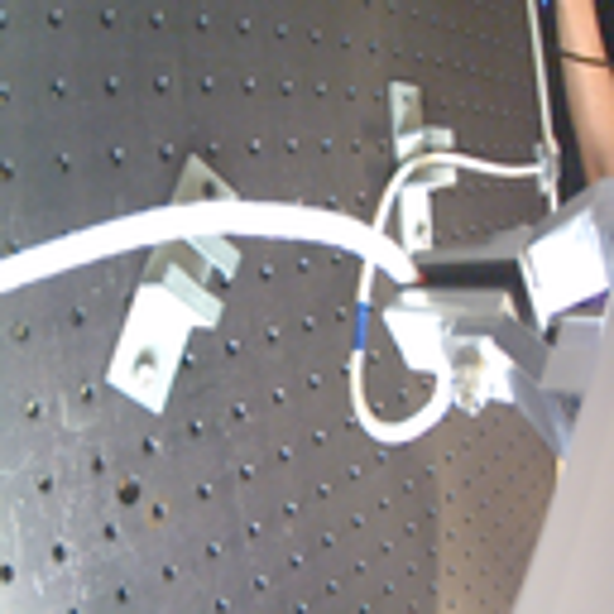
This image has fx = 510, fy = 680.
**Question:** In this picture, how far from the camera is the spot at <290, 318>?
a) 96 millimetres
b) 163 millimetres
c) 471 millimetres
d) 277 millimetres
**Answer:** d)

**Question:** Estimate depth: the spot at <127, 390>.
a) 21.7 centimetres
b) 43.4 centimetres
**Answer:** a)

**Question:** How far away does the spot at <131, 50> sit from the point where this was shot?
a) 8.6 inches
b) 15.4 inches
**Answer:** a)

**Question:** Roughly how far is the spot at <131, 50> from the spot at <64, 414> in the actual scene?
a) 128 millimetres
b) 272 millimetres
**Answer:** a)

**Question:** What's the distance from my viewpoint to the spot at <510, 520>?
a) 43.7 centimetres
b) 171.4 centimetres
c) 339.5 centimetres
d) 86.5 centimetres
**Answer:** a)

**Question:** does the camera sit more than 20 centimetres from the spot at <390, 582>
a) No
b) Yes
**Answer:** b)

